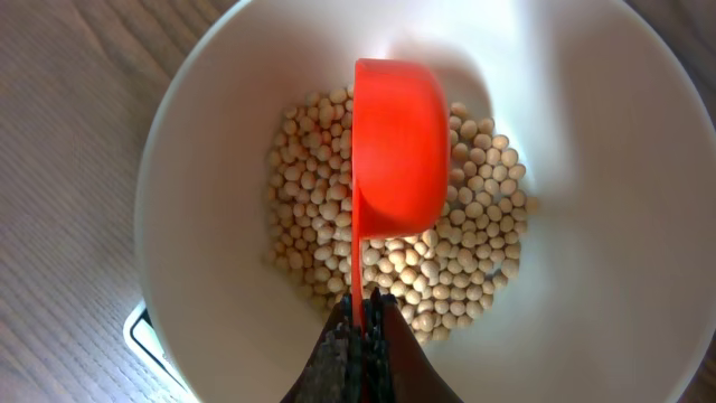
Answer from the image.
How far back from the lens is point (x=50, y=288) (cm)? 21.7 cm
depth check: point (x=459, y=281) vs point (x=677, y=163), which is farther point (x=459, y=281)
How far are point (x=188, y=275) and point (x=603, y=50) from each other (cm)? 14.7 cm
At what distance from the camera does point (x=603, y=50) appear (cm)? 10.8 cm
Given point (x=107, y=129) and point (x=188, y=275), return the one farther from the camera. point (x=107, y=129)
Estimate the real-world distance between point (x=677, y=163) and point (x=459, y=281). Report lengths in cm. 8.5 cm
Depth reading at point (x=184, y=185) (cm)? 11.8 cm
